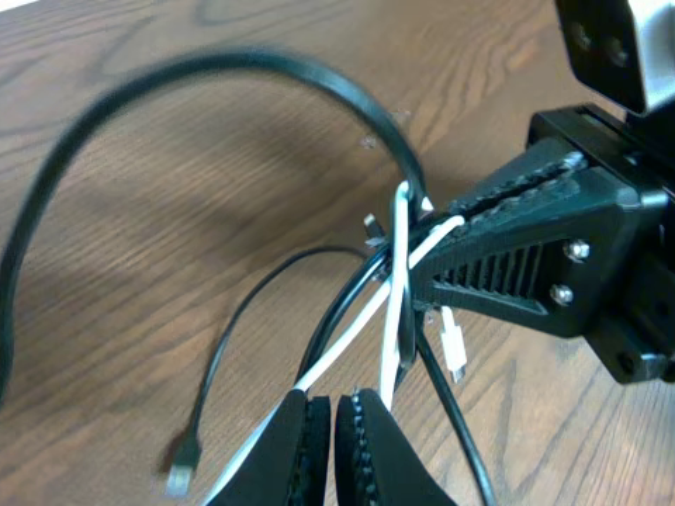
[INFO] tool-frame planar gripper move to the small plug at pixel (184, 461): 0.09 m left / 0.16 m down
[INFO] jaw tips to the small plug at pixel (184, 461) forward along the tool axis: 0.12 m
